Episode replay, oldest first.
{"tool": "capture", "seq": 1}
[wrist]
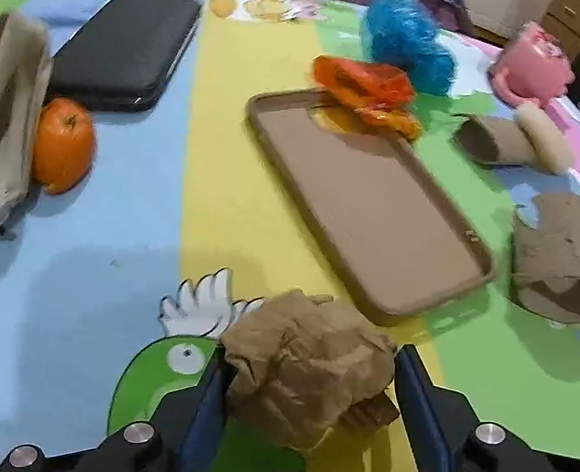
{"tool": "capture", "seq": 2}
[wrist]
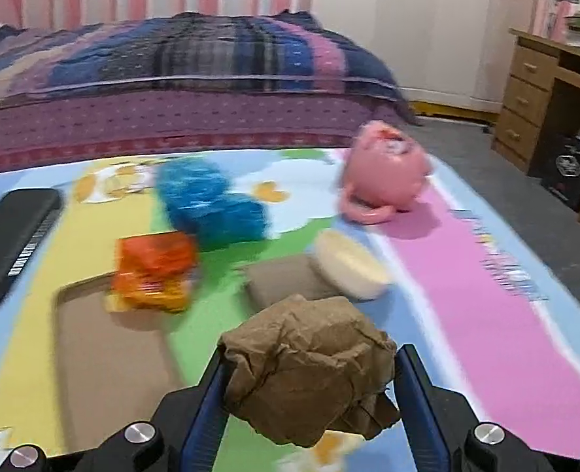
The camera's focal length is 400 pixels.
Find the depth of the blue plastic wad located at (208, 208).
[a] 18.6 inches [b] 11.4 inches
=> b
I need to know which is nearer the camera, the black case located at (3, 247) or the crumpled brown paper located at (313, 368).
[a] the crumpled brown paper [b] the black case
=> a
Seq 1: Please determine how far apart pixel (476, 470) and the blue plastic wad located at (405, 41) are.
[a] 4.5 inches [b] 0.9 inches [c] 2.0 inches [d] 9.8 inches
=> d
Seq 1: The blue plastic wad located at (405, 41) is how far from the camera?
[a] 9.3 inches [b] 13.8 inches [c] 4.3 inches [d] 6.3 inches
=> a
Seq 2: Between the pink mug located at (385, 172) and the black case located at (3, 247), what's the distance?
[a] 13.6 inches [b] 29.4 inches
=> a
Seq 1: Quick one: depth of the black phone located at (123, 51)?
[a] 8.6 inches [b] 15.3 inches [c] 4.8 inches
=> a
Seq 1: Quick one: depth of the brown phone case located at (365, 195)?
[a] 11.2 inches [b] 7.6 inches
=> b
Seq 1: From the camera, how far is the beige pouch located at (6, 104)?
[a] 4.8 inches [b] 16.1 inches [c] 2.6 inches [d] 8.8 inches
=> a
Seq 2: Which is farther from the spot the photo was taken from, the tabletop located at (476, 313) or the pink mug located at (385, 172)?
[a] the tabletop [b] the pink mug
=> b
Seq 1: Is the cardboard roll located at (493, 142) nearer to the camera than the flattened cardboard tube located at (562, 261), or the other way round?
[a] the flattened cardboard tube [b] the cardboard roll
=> a
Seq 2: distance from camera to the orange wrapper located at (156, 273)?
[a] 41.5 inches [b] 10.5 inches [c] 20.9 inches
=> b
